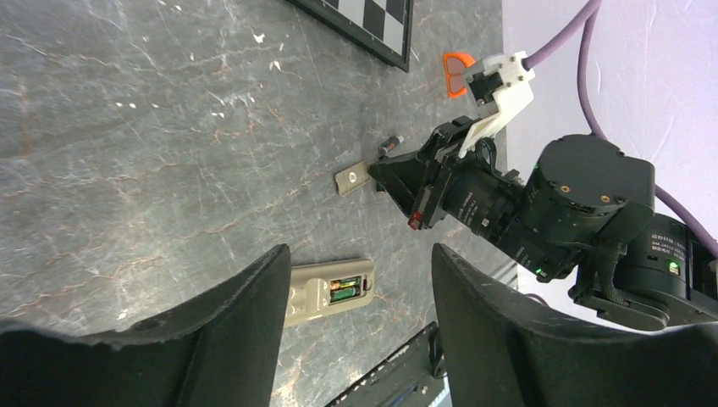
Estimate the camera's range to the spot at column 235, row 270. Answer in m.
0.288 m.

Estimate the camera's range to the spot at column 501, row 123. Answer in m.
0.286 m.

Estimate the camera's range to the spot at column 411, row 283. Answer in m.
0.489 m.

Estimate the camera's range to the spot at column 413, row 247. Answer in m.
0.492 m.

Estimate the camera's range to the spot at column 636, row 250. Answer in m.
0.261 m.

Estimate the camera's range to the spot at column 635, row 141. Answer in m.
0.661 m.

